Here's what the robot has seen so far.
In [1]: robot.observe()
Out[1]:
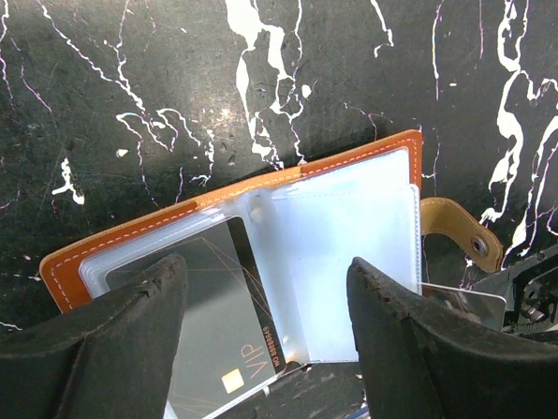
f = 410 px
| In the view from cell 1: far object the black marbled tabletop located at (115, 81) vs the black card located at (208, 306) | the black card |
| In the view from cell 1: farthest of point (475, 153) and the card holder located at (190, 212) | point (475, 153) |
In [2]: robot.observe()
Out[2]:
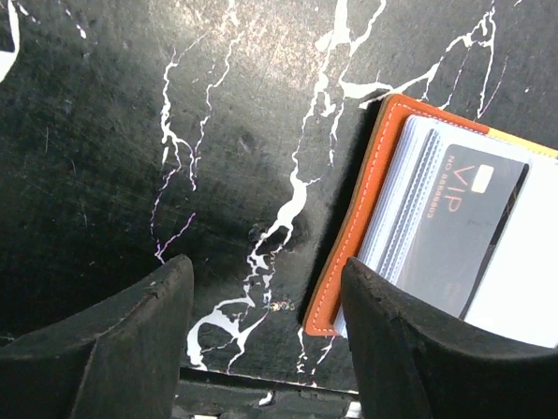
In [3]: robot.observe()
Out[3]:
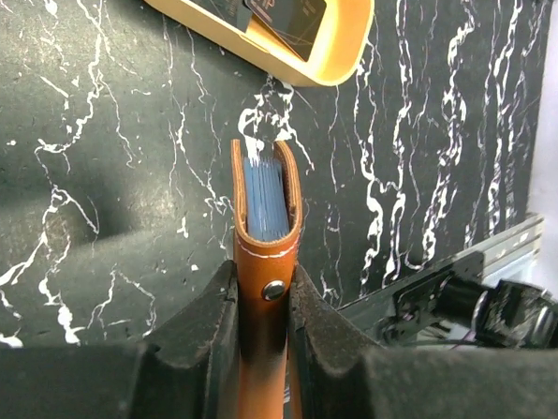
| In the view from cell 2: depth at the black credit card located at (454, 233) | 7 inches |
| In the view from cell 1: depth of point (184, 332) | 6 inches |
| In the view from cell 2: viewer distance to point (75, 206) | 5 inches |
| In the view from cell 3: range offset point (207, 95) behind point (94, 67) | 2 inches |
